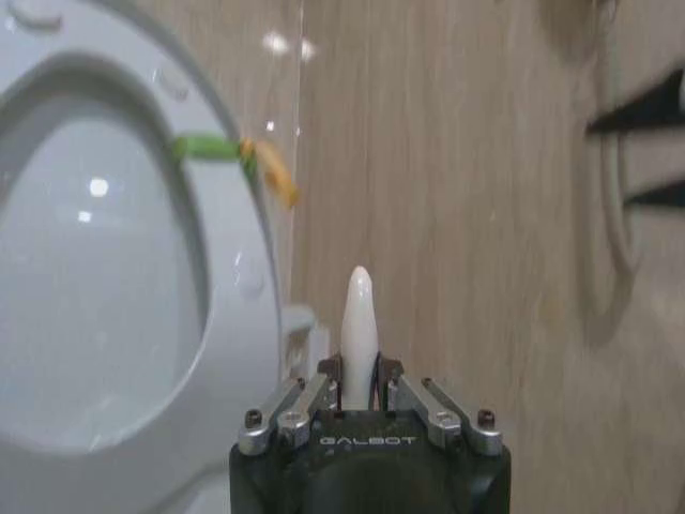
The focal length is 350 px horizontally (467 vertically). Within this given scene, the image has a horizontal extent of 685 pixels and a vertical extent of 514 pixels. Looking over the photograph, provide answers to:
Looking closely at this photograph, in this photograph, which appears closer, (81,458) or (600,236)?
(81,458)

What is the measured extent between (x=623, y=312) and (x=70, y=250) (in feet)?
2.096

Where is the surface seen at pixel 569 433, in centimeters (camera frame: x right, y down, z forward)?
(30.1, 16.8, 45.1)

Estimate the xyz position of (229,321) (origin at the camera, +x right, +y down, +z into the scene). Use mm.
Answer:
(-125, 48, 382)

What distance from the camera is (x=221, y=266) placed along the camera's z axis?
39.8 cm

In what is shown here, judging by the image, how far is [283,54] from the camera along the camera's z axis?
0.944m

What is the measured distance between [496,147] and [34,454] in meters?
0.625

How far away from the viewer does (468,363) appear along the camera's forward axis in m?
0.560

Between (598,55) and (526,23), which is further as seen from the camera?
(526,23)

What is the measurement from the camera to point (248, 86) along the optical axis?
0.860 m

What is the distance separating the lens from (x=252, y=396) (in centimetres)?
38.2

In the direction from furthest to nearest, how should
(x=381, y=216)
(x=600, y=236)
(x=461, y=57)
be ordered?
(x=381, y=216) → (x=461, y=57) → (x=600, y=236)

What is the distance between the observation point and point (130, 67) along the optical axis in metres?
0.407

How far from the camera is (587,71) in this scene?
0.485m

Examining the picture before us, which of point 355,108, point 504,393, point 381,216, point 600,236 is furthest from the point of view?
point 355,108

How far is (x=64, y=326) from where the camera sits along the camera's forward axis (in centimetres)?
34.0

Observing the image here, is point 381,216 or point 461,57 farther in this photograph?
point 381,216

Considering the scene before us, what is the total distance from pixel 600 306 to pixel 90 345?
599 mm

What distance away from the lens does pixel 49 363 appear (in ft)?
1.065

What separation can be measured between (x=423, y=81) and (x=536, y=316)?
0.400m

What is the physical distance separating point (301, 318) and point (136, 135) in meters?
0.424

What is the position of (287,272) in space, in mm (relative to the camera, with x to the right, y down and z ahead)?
(-141, 18, 882)

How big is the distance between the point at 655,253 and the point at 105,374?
63.2cm
